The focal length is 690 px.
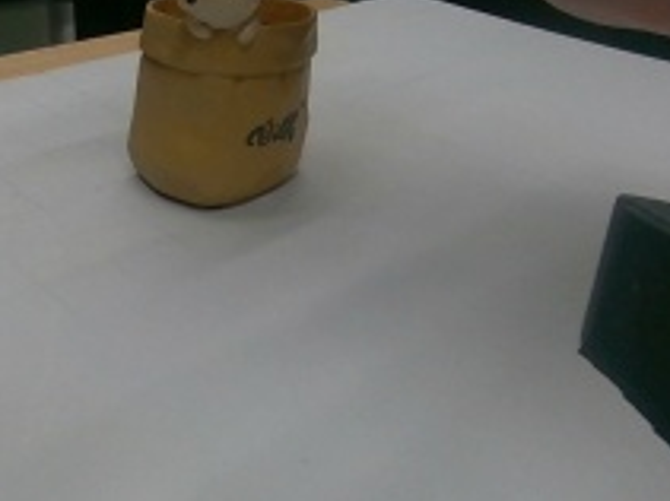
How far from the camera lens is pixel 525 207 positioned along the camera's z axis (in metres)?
0.343

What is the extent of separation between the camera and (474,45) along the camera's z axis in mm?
569

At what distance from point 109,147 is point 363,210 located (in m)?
0.133

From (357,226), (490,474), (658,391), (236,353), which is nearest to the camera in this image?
(658,391)

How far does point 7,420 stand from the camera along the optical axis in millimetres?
183

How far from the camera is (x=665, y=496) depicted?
205 mm

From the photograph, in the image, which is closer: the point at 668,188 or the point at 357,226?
the point at 357,226

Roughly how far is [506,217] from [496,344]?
0.318 ft

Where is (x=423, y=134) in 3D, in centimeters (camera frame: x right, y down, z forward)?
(4.8, -6.5, 40.3)

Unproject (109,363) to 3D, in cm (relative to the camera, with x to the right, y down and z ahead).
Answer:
(-7.1, 3.6, 21.0)

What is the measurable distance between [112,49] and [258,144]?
0.917 ft

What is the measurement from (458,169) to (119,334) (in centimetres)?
21.1

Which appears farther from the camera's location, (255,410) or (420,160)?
(420,160)

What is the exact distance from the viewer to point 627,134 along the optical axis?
442 millimetres

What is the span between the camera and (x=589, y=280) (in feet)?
0.971

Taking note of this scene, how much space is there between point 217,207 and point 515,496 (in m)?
0.169

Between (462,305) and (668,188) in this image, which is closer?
(462,305)

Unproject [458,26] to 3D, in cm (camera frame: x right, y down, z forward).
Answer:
(10.2, -19.0, 61.5)

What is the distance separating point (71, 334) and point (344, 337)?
0.092 m

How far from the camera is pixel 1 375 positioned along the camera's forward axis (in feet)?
0.645

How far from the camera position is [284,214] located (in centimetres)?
30.5

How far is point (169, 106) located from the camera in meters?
0.281

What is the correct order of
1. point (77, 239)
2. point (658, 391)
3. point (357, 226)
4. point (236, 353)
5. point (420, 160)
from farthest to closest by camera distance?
1. point (420, 160)
2. point (357, 226)
3. point (77, 239)
4. point (236, 353)
5. point (658, 391)
